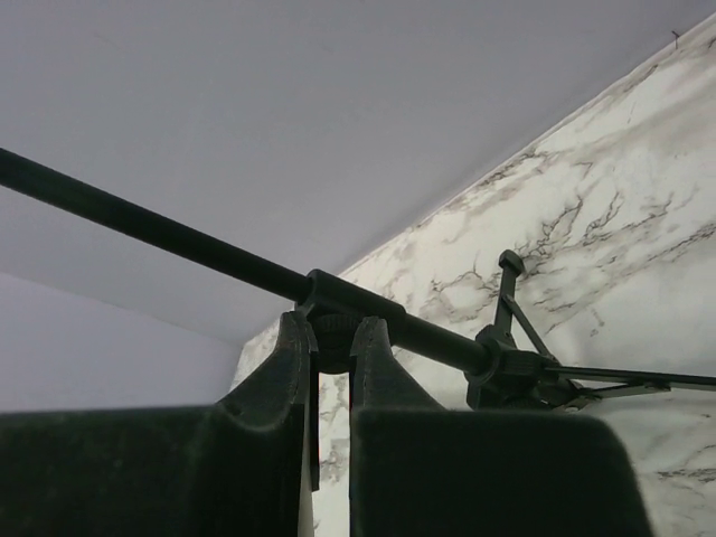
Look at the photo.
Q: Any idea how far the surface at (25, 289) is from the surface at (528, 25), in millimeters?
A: That's roughly 934 mm.
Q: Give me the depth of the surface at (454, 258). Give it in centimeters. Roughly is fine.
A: Its depth is about 37 cm.
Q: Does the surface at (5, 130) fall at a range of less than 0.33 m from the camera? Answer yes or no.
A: no
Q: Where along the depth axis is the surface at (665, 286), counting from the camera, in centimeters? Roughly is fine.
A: I'd estimate 21 cm.
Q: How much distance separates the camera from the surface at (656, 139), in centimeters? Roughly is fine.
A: Looks like 24 cm.
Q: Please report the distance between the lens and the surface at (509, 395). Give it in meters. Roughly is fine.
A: Roughly 0.18 m.
